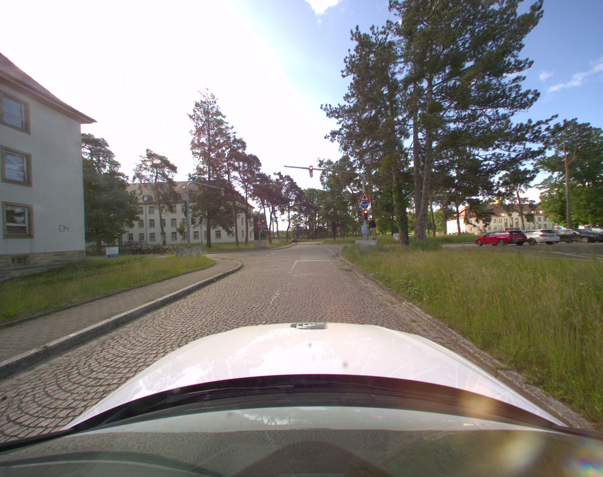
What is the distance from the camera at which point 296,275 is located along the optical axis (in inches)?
352

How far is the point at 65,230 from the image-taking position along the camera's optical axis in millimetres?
17396

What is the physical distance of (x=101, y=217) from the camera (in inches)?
1156

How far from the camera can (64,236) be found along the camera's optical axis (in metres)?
17.4

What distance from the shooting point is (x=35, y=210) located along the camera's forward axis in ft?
51.0

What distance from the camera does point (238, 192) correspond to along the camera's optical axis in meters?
34.2

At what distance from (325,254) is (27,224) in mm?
23312

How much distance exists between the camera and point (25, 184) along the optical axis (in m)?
15.0

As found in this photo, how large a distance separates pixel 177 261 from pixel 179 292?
664 cm

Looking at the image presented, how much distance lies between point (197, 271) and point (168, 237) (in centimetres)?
5721

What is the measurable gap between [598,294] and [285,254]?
19.0 meters

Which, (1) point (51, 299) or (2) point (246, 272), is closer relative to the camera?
(1) point (51, 299)

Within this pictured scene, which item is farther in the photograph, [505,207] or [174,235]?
[505,207]

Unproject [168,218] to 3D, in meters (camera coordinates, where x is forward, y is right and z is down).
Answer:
(59.25, -36.09, -4.96)

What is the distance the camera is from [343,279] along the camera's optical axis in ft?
26.7

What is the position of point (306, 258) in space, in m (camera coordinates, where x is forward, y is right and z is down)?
(15.98, 0.02, 1.52)

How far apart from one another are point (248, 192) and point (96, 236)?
2337 centimetres

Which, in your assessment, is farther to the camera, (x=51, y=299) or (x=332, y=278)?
(x=332, y=278)

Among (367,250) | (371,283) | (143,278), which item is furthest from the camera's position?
(367,250)

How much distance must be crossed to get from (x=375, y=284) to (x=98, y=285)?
864 cm

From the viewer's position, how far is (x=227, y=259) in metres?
18.5

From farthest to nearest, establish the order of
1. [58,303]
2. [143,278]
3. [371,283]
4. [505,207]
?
[505,207]
[143,278]
[371,283]
[58,303]

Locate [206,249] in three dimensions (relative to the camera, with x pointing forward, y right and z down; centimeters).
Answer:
(3105, -1371, 165)
